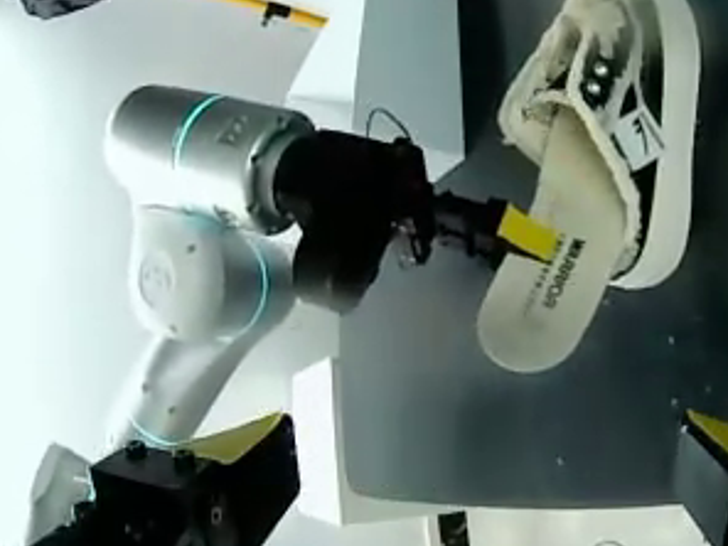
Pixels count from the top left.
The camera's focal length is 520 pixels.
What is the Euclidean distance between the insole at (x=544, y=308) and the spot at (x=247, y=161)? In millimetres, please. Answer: 221 mm or so.
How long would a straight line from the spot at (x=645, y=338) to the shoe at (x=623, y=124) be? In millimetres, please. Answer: Approximately 150 mm.
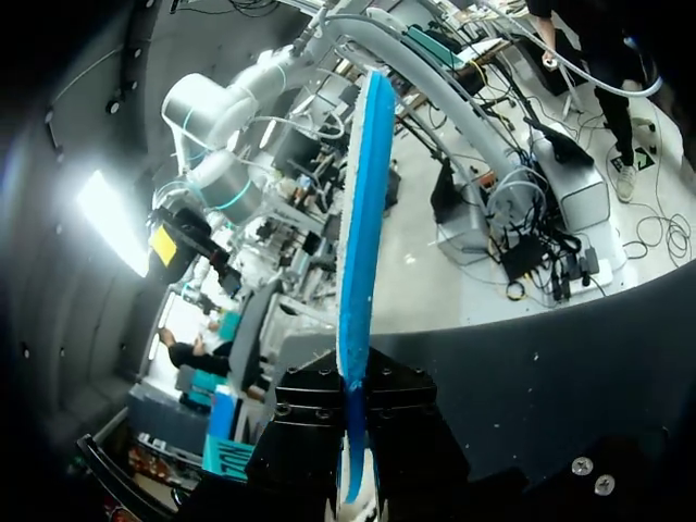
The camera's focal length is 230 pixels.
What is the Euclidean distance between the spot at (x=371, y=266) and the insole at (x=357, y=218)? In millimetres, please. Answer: 15 mm or so.
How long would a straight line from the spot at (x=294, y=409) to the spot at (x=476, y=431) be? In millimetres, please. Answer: Approximately 179 mm.
